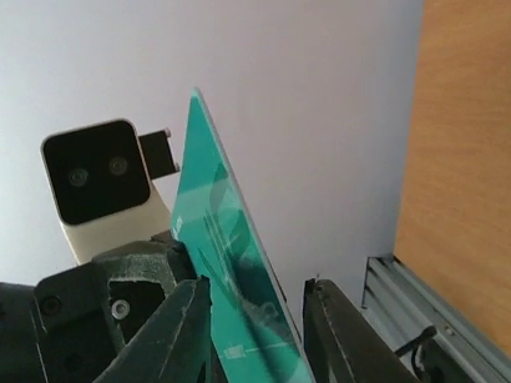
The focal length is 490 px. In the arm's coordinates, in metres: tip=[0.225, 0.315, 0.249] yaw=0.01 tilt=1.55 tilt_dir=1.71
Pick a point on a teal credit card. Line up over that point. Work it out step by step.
Teal credit card: at (254, 334)
Where the gripper would land: (263, 306)
Offset right in the picture ≈ -0.014 m
Offset up in the picture ≈ 0.003 m
Picture right, in the arm's axes = (cos(yaw), sin(yaw)) = (cos(0.01), sin(0.01)) = (1.000, 0.010)
Picture up, in the arm's axes = (-sin(yaw), cos(yaw)) = (-0.010, 1.000)
Move = offset right × picture right + offset up × picture up = -0.014 × (1.000, 0.010) + 0.003 × (-0.010, 1.000) = (-0.014, 0.003) m
New position = tip + move = (0.225, 0.315) + (-0.014, 0.003) = (0.211, 0.318) m
Length of the move = √((-0.014)² + 0.003²) = 0.014 m
Already lined up (within 0.02 m)? 0.014 < 0.02, so yes
